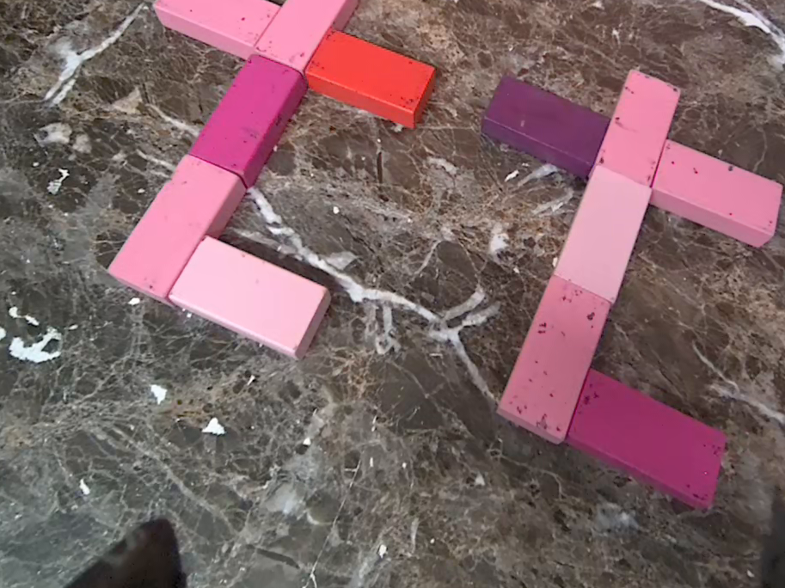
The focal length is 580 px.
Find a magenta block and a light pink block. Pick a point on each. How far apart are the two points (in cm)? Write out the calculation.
Magenta block: pixel (242, 131), depth ≈ 27.6 cm
Light pink block: pixel (236, 290), depth ≈ 24.8 cm
Difference in the image plane ≈ 6.8 cm
Depth difference = 27.6 − 24.8 = 2.8 cm
Total distance = √(difference in the image plane² + depth difference²) = √(6.8² + 2.8²) = 7.4 cm
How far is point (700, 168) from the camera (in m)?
0.29
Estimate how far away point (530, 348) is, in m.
0.25
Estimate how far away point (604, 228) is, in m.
0.27
